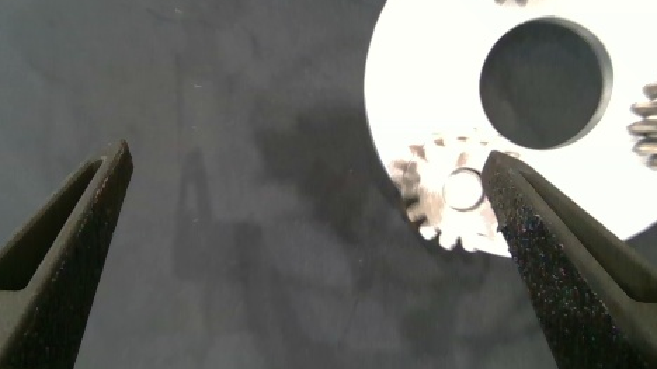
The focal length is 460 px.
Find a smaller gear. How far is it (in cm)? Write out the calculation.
Location: (435, 176)
Endpoints: (442, 136), (450, 248)
Apparent size = sqrt((450 - 442)^2 + (248 - 136)^2) = 112 px
Physical size: about 4.3 cm
Distance from the camera = focal length * physical size / apparent size = 460 * 4.3 / 112 = 17.7 cm
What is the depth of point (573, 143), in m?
0.175
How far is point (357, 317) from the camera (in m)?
0.197
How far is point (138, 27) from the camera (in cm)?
19.1
